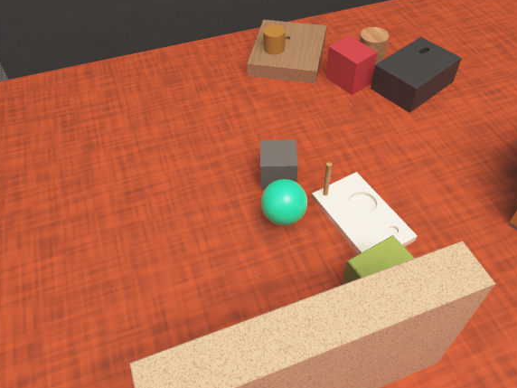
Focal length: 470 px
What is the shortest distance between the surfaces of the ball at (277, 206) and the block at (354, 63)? 0.185 meters
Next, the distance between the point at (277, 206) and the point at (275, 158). 0.061 meters
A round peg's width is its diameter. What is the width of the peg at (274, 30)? 0.028 meters
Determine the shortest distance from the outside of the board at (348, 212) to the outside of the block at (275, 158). 0.019 meters
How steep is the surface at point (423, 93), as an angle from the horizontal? 90°
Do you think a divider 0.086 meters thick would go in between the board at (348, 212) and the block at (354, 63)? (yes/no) yes
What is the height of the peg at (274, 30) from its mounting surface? 0.026 meters
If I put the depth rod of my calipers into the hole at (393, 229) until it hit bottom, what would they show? 0.004 meters
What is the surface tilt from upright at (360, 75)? 0°
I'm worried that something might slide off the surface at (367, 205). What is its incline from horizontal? 0°
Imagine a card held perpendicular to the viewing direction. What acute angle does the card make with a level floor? 39°
